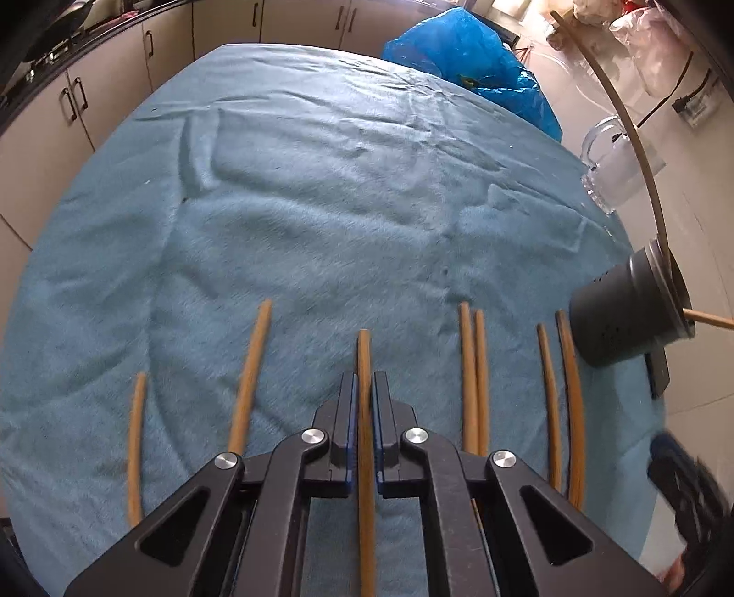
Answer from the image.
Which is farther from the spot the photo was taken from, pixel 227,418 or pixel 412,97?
pixel 412,97
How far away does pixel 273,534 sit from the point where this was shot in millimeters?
42mm
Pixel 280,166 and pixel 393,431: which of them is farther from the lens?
pixel 280,166
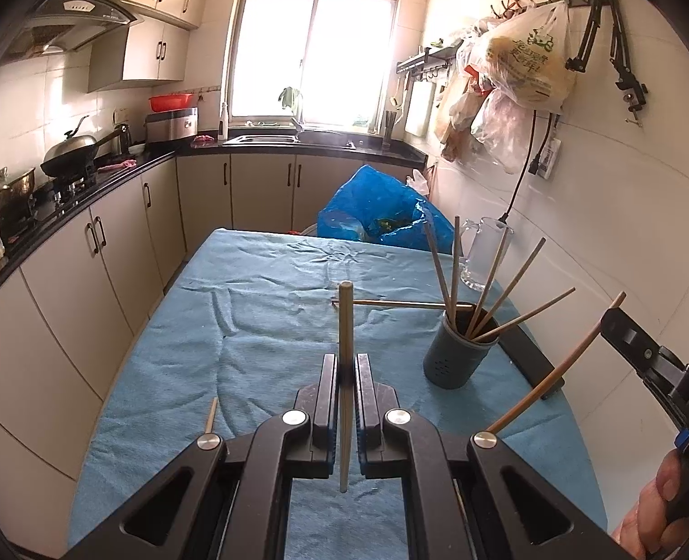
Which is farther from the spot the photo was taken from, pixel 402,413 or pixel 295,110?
pixel 295,110
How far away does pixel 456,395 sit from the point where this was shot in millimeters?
348mm
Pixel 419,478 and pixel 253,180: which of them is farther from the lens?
pixel 253,180
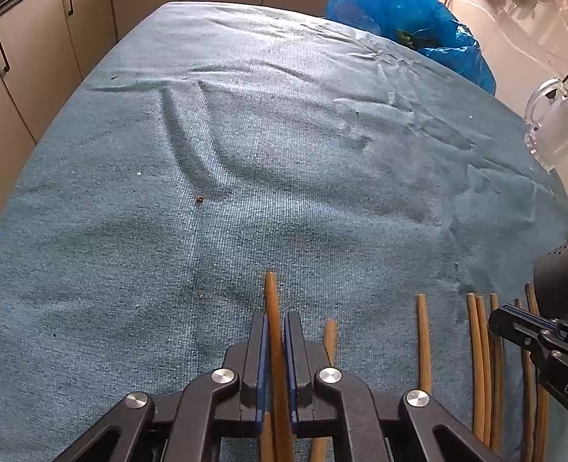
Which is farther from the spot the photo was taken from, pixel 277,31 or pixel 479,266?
pixel 277,31
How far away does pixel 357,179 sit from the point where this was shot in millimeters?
179mm
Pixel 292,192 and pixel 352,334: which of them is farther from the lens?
pixel 292,192
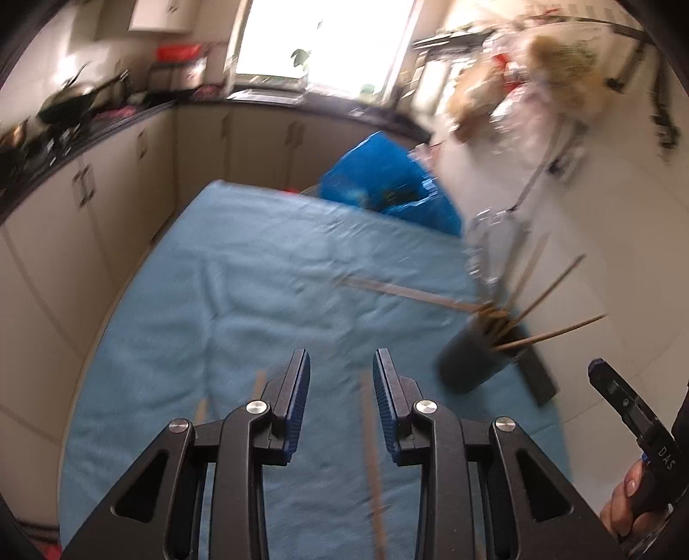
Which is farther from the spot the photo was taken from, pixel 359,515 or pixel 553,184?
pixel 553,184
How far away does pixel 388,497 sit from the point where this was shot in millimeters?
202mm
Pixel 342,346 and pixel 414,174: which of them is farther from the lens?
pixel 414,174
